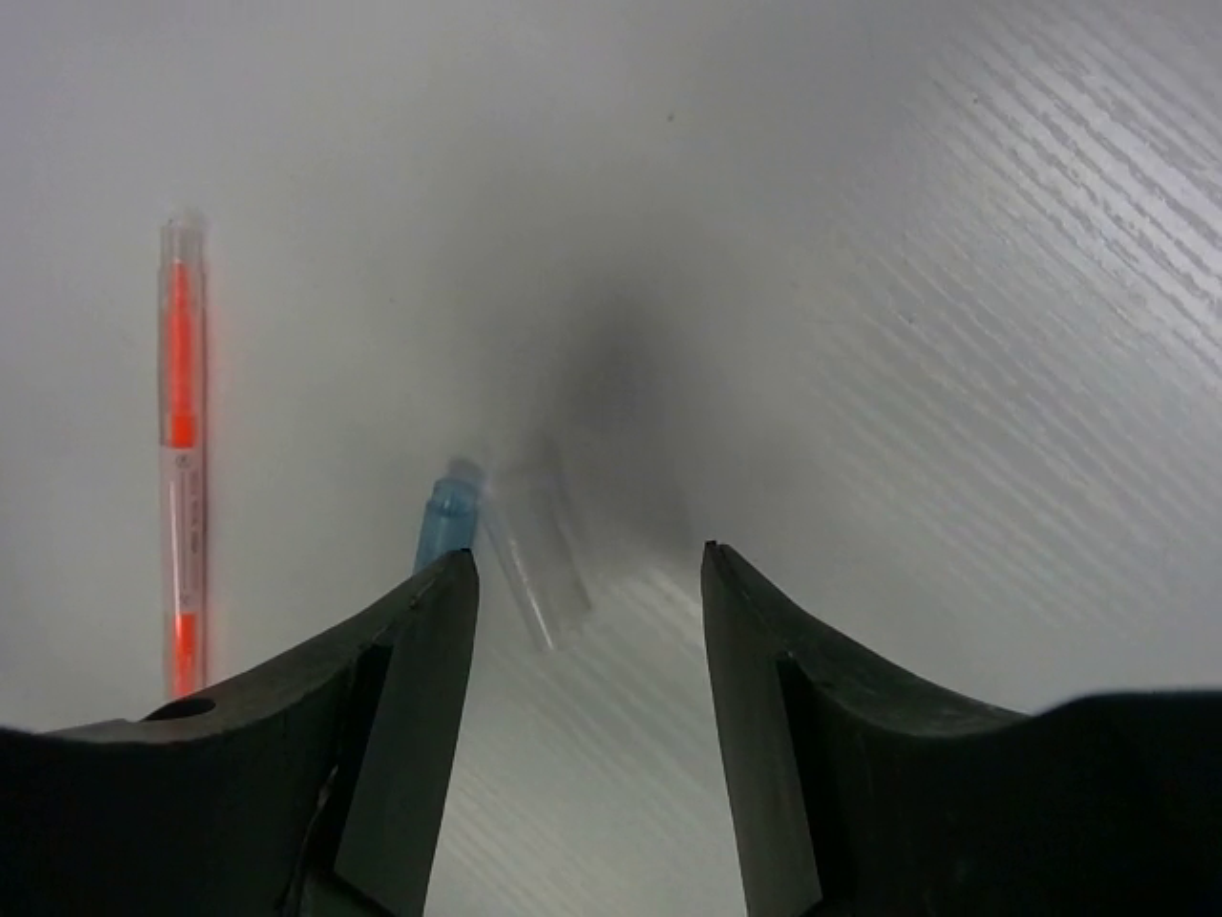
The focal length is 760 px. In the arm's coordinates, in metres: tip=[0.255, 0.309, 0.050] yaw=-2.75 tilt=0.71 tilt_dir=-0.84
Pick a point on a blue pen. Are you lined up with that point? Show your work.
Blue pen: at (449, 522)
Going straight down, the gripper lands at: (617, 530)
Offset right in the image: about -0.038 m
Offset up in the image: about 0.002 m
Image right, in the arm's axes = (cos(yaw), sin(yaw)) = (cos(-2.75), sin(-2.75)) = (-0.924, -0.382)
Image up, in the arm's axes = (-sin(yaw), cos(yaw)) = (0.382, -0.924)
Move = offset right * image right + offset up * image up = -0.038 * (-0.924, -0.382) + 0.002 * (0.382, -0.924) = (0.036, 0.013) m
New position = tip + move = (0.255, 0.309) + (0.036, 0.013) = (0.291, 0.322) m
Length of the move = sqrt(0.036^2 + 0.013^2) = 0.038 m
Lined up (within 0.02 m)? 0.038 >= 0.02, so no
